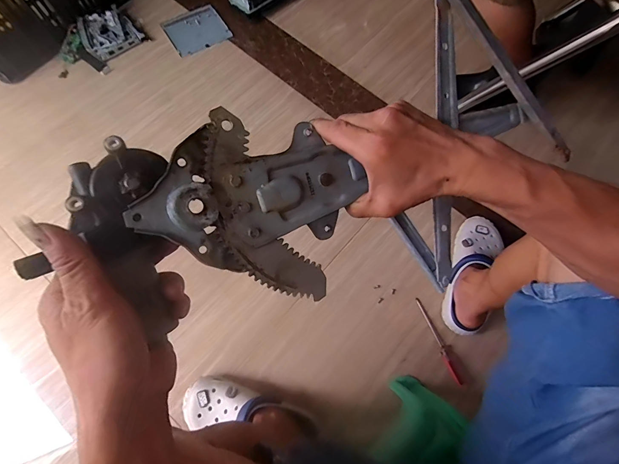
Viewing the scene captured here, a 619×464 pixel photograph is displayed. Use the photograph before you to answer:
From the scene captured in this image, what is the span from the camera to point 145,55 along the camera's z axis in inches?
39.61

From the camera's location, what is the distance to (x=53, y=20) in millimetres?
953

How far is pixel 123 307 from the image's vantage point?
0.225 meters

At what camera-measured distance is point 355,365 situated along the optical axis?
0.779 m

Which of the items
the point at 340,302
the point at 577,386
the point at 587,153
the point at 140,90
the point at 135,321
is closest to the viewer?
the point at 135,321

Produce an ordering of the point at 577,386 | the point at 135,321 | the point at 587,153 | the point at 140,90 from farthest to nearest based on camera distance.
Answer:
1. the point at 587,153
2. the point at 140,90
3. the point at 577,386
4. the point at 135,321

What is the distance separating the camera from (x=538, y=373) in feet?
1.249

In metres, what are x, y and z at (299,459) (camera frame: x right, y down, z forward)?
(-0.010, 0.244, 0.366)

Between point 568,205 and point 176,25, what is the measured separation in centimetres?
117.5

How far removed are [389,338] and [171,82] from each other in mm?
933

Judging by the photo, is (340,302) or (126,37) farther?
(126,37)

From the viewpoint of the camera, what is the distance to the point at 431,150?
0.891 feet

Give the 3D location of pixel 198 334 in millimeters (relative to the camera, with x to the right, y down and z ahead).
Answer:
(-254, 235, 779)

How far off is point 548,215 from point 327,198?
18.6 centimetres

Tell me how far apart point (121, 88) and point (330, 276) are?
0.811 metres

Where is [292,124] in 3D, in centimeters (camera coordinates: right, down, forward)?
(-4.6, -30.2, 91.8)

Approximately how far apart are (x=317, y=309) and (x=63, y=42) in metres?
1.090

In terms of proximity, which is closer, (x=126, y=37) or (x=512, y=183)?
(x=512, y=183)

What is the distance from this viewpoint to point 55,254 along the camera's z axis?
0.210 m

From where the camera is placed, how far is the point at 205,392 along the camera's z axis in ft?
2.238

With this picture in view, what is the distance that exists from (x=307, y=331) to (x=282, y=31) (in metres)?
0.921

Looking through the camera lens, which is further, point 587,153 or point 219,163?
point 587,153

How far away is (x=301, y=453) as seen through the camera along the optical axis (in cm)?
37.3
